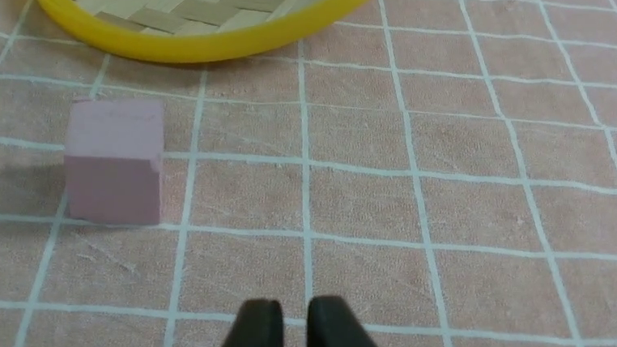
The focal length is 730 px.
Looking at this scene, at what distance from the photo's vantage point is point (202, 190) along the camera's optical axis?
297 millimetres

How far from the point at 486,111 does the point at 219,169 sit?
5.40 inches

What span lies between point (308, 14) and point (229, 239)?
0.118m

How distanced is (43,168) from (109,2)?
12.1 centimetres

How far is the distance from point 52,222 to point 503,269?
17.3 cm

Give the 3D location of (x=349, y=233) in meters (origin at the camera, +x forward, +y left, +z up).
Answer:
(0.290, -0.016, -0.024)

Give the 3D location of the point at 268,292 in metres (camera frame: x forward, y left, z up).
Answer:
(0.264, 0.014, -0.043)

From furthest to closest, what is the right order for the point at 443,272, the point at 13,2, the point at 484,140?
the point at 13,2, the point at 484,140, the point at 443,272

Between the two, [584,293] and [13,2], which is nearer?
[584,293]

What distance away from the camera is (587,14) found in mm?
441

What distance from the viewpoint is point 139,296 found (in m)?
0.257

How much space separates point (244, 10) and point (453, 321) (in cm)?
18.5

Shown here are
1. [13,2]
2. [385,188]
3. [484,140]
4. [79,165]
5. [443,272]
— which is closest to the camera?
[79,165]

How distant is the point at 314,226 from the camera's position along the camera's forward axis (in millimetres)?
290

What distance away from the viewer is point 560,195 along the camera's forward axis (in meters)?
0.322

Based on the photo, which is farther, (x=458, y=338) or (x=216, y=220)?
(x=216, y=220)

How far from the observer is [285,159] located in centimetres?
31.5

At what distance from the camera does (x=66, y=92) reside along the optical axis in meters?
0.329

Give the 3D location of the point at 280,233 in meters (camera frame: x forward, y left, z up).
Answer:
(0.285, 0.011, -0.023)

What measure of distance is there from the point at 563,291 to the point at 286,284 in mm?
104

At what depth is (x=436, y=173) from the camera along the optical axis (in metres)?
0.322

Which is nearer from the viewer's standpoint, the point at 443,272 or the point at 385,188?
the point at 443,272

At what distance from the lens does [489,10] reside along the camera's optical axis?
43.0 centimetres
